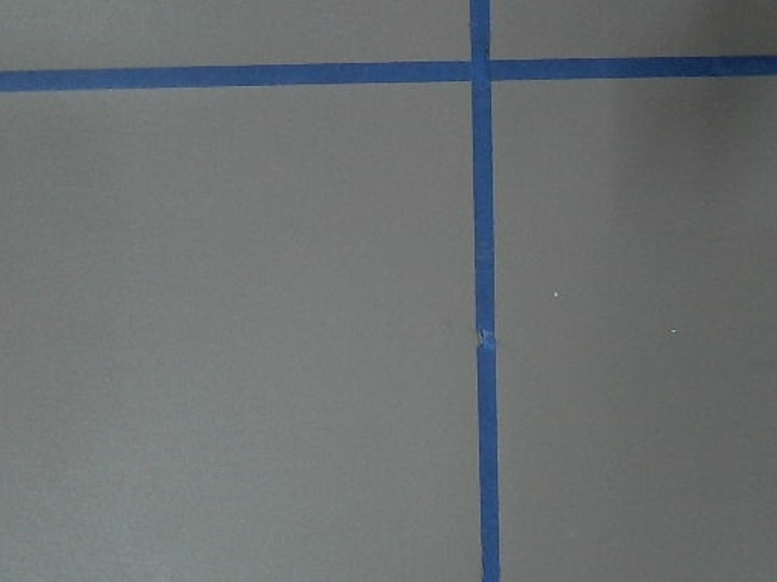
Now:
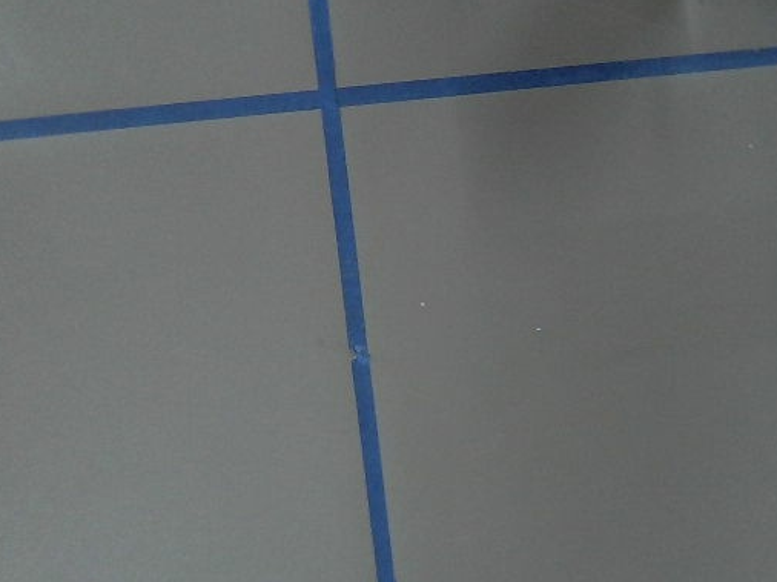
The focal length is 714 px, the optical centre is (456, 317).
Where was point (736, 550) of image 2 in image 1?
out of view
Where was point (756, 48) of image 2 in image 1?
out of view
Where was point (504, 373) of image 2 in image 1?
[631, 373]
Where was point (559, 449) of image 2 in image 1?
[678, 454]
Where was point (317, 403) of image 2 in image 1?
[438, 384]
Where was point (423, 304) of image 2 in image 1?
[555, 295]
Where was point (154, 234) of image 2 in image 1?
[291, 198]
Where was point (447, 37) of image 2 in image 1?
[612, 15]
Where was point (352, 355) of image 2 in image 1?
[478, 339]
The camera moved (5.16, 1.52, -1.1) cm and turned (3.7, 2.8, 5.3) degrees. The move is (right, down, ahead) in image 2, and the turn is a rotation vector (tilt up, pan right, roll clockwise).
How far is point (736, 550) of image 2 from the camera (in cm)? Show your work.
Match in image 1: out of view, so can't triangulate
Estimated depth ≈ 41.4 cm
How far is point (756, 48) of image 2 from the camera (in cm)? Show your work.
Match in image 1: out of view, so can't triangulate
Estimated depth ≈ 39.4 cm
